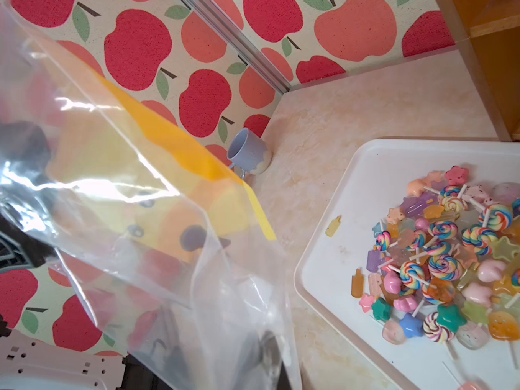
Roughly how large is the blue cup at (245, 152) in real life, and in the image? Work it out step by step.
Physical size ≈ 11.4 cm
Edge pixels: (232, 142), (265, 168)
Apparent size = √((265 − 232)² + (168 − 142)²) = 42 px
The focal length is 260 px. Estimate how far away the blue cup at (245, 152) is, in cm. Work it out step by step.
Depth = focal length × physical size / apparent size = 260 × 11.4 / 42 = 70.6 cm
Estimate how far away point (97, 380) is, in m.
0.423
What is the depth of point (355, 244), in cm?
38.2
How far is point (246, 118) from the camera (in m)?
0.827
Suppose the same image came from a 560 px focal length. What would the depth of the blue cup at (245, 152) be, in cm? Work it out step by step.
Depth = focal length × physical size / apparent size = 560 × 11.4 / 42 = 152.0 cm
